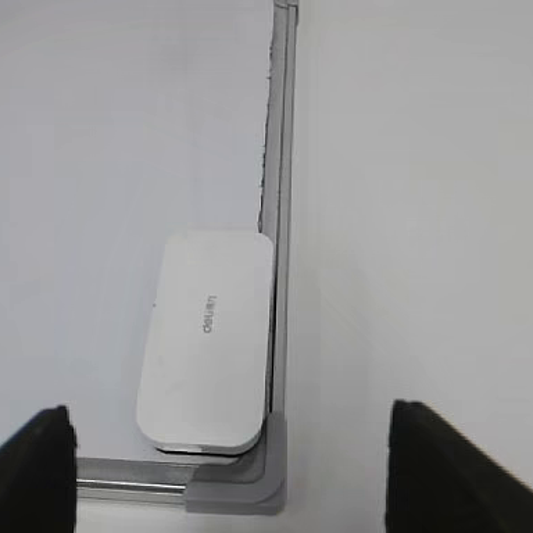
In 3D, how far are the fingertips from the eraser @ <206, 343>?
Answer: About 23.0 centimeters.
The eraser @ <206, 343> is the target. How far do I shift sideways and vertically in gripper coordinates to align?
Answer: Left 0.8 centimeters / down 8.8 centimeters.
